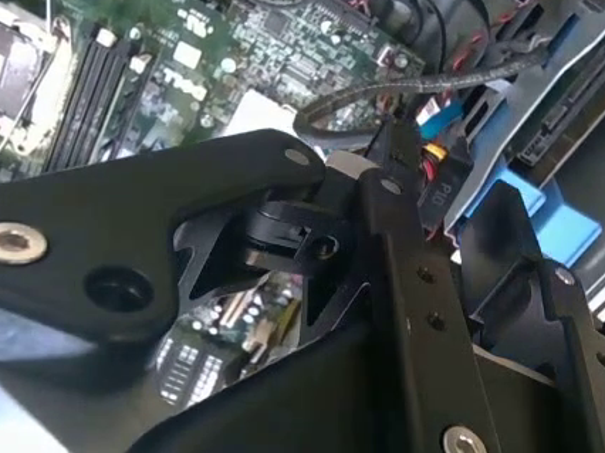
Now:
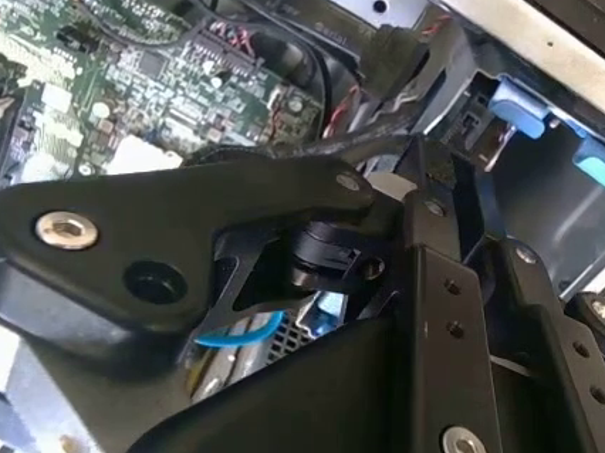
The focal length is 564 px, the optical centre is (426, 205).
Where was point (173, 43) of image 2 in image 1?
[297, 4]
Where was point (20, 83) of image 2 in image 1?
[159, 41]
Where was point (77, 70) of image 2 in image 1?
[208, 29]
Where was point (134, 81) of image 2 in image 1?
[257, 39]
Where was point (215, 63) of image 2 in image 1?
[332, 23]
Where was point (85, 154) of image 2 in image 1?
[207, 107]
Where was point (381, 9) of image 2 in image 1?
out of view
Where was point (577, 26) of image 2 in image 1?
out of view
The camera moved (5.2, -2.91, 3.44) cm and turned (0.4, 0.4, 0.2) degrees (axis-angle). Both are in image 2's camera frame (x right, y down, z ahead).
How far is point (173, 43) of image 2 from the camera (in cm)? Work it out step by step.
Match in image 1: (297, 4)
Lens distortion: small
With the camera's turn undone = (297, 4) rotated by (-0.4, -0.4, -0.2) degrees = (292, 9)
Shift in x = 292 − 173 = 119 px
Pixels from centre = 292 − 426 = -134 px
Depth = (focal length × move right − pixels from centre × move ahead) / shift = (564 × 5.2 − (-134) × 3.44) / 119 = (2932.8 − (-460.96)) / 119 = 3393.76 / 119 = 28.5 cm
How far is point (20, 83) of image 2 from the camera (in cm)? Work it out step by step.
Match in image 1: (159, 41)
Lens distortion: small
With the camera's turn undone = (159, 41) rotated by (-0.4, -0.4, -0.2) degrees = (154, 46)
Shift in x = 154 − 20 = 134 px
Pixels from centre = 154 − 426 = -272 px
Depth = (focal length × move right − pixels from centre × move ahead) / shift = (564 × 5.2 − (-272) × 3.44) / 134 = (2932.8 − (-935.68)) / 134 = 3868.48 / 134 = 28.9 cm
